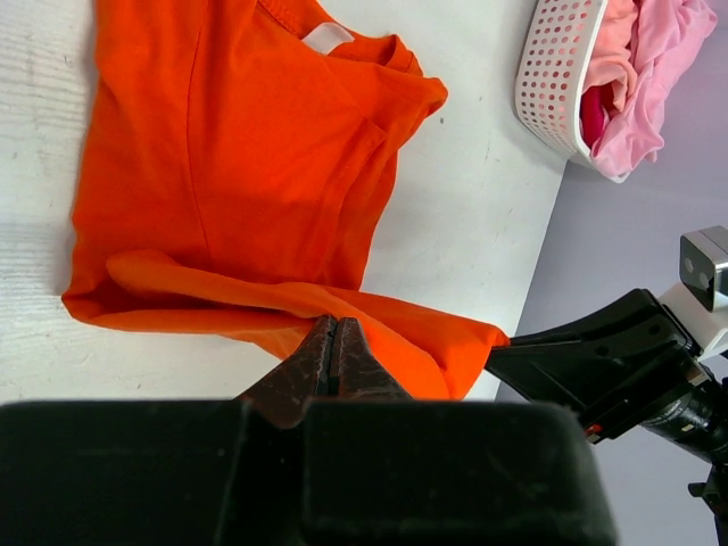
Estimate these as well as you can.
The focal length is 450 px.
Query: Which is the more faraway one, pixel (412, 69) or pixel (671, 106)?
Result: Pixel (671, 106)
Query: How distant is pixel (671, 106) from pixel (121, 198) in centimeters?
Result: 79.1 centimetres
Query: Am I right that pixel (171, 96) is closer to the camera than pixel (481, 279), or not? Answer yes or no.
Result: Yes
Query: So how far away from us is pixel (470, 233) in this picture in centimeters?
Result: 56.8 centimetres
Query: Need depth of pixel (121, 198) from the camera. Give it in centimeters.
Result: 24.8 centimetres
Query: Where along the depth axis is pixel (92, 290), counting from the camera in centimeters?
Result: 24.9 centimetres
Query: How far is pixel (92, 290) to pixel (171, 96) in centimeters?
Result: 11.7 centimetres
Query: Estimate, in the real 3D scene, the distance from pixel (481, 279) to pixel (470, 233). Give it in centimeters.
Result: 9.3 centimetres
